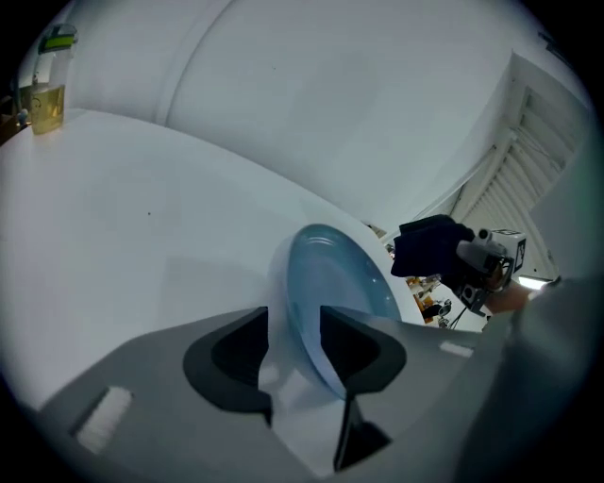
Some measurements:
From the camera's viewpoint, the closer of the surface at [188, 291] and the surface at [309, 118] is the surface at [188, 291].
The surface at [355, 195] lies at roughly 64.6cm from the camera.
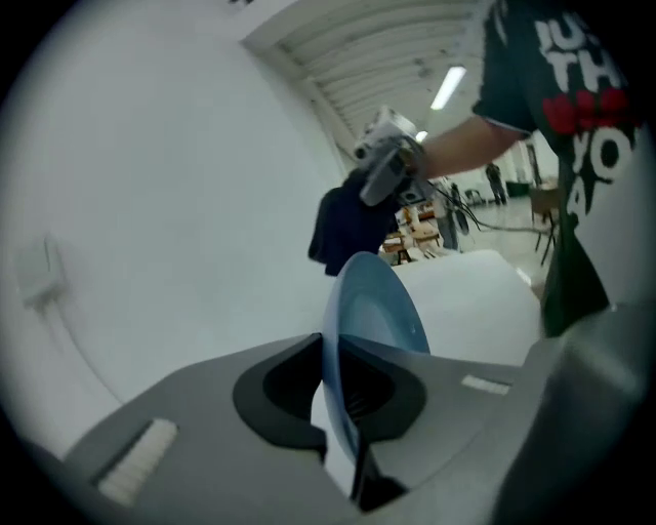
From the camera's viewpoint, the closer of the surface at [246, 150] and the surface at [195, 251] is the surface at [195, 251].
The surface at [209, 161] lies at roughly 32.7cm from the camera.
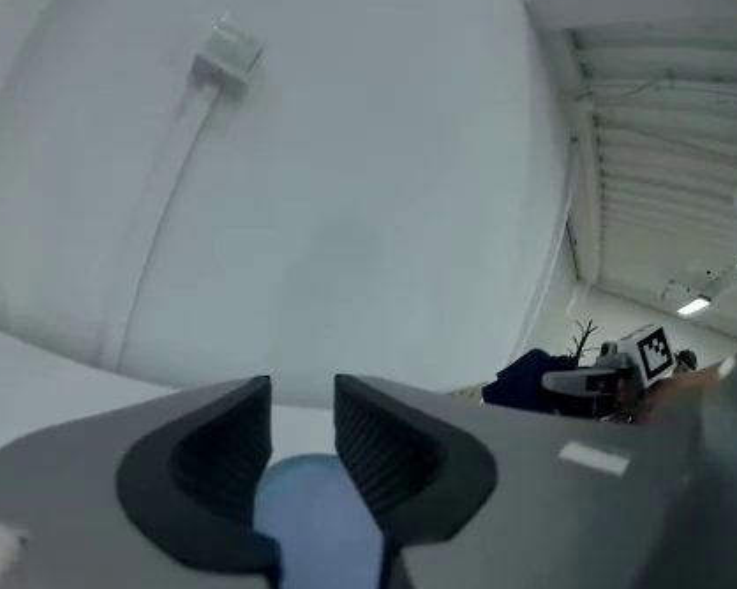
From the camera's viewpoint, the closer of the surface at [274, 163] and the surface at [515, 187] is the surface at [274, 163].
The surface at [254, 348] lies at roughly 47.1cm from the camera.
